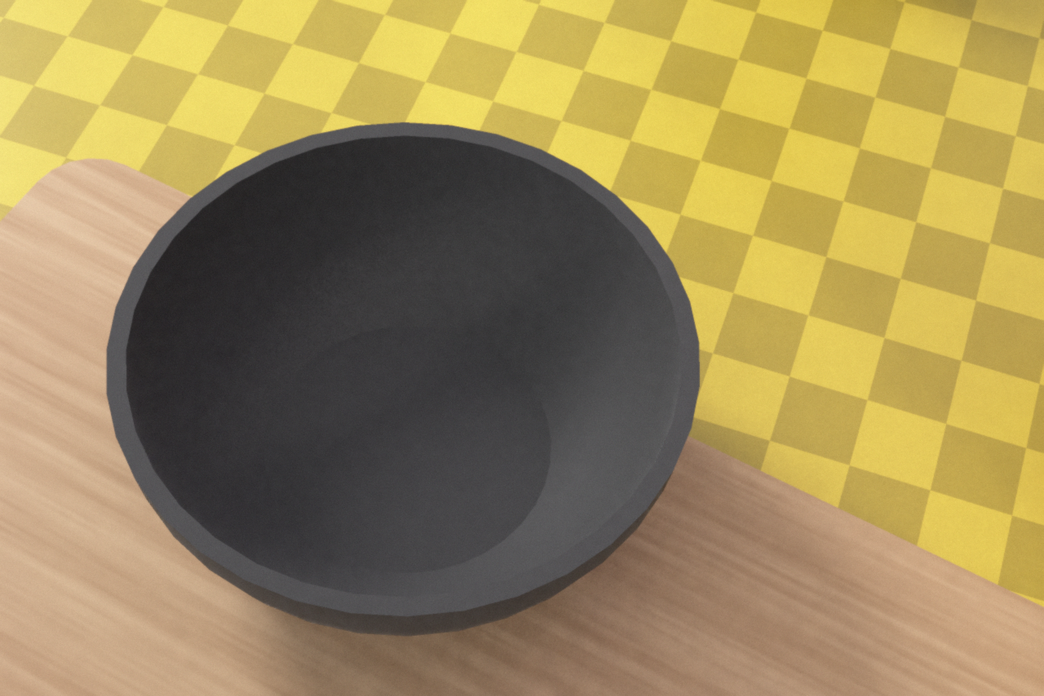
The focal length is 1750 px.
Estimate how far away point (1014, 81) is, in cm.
35.6
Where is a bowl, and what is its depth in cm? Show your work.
Location: (403, 376)
Endpoints: (136, 262), (664, 488)
Size in pixels = √((664 - 136)² + (488 - 262)²) = 574 px
Real size ≈ 9.1 cm
Depth = focal length · real size / size in pixels = 1750 · 9.1 / 574 = 27.7 cm
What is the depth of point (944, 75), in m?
0.36
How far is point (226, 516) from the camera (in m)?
0.28
